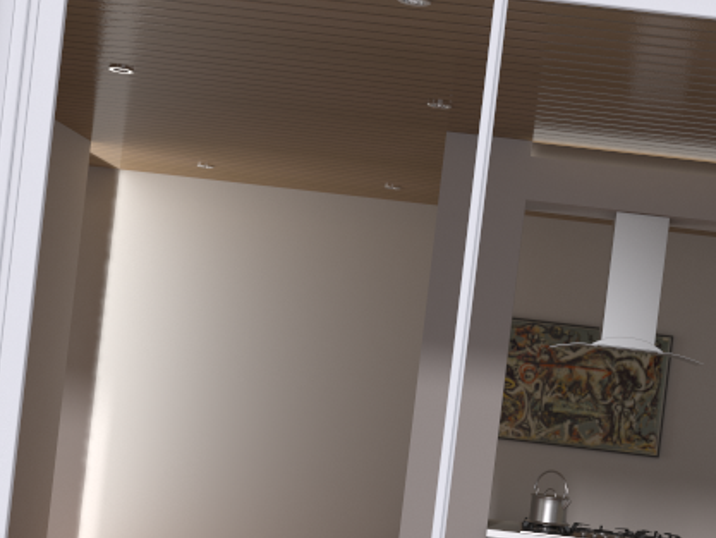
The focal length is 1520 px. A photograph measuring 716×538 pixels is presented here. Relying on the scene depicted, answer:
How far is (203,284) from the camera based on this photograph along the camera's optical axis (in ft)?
33.4

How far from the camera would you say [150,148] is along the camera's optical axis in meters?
9.05

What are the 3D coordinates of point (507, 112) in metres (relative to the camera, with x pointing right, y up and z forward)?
(0.63, 0.65, 6.44)

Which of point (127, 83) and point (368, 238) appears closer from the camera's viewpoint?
point (127, 83)

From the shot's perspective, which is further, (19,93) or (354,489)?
(354,489)

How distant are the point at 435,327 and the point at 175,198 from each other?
3.61 m

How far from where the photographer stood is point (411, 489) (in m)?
7.00

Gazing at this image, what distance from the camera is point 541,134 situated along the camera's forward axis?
6878mm

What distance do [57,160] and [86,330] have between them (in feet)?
6.61

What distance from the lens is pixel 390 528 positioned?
32.5ft

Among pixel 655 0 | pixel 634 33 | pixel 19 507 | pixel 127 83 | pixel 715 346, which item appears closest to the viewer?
pixel 655 0

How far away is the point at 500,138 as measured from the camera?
23.3 feet

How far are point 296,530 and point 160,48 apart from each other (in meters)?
4.68

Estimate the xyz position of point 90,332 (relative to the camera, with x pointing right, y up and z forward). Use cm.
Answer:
(-177, -43, 1021)

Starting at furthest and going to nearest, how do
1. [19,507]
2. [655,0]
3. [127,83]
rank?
[19,507]
[127,83]
[655,0]

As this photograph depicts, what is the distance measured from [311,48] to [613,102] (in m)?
1.19

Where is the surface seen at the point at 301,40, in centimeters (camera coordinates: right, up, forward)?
(-20, 81, 558)

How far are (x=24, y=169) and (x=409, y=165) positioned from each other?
4.77 metres

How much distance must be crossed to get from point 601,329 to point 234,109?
2.00 meters

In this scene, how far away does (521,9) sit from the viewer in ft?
15.5

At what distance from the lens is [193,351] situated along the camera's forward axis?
1014 centimetres

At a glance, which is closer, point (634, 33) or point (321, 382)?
point (634, 33)

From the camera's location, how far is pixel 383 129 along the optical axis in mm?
7298
